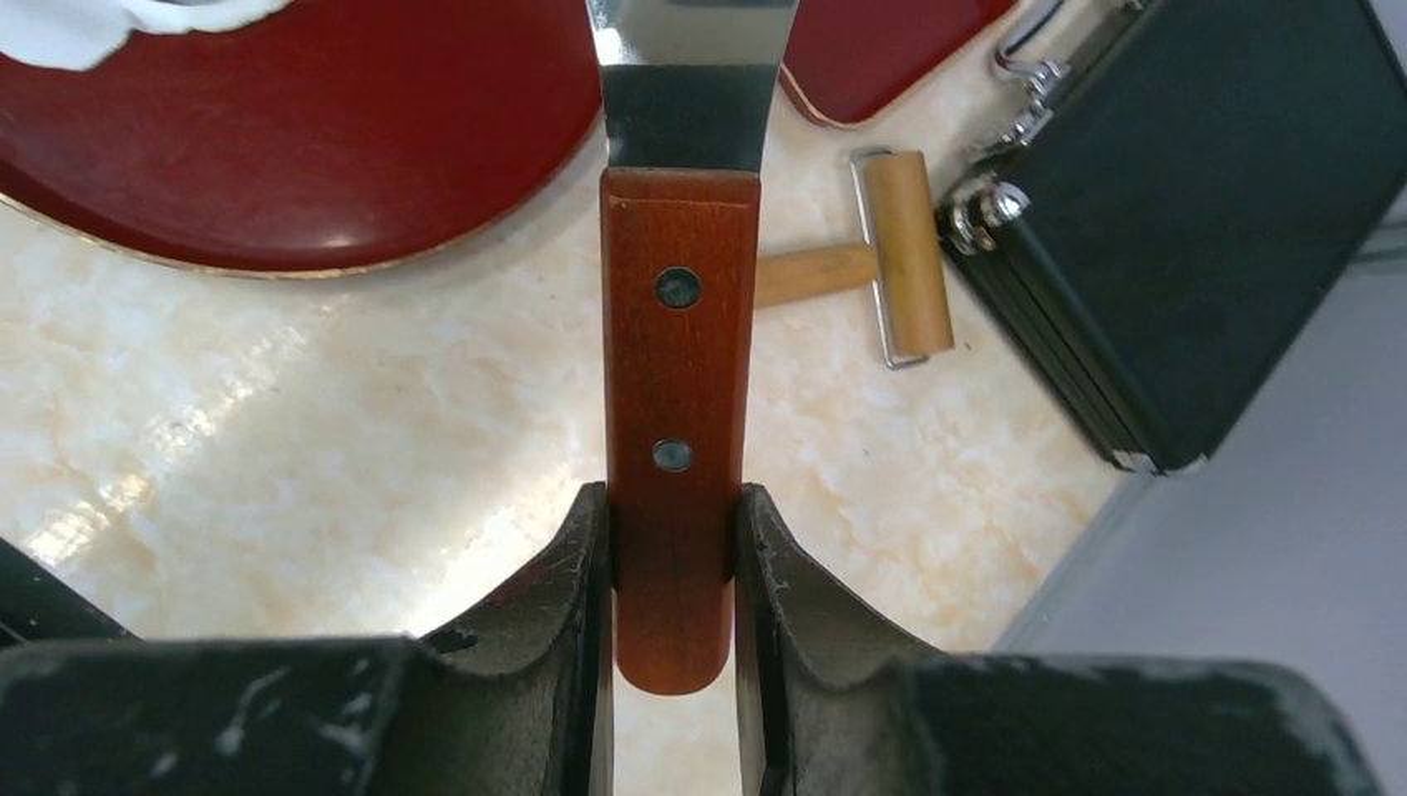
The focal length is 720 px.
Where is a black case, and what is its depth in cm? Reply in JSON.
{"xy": [1160, 216], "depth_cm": 37.4}
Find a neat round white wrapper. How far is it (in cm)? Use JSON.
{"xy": [60, 33], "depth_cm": 26.8}
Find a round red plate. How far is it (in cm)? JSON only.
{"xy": [306, 145], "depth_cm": 29.8}
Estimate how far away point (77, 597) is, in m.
0.282
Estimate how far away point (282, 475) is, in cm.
30.3
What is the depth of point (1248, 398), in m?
0.402
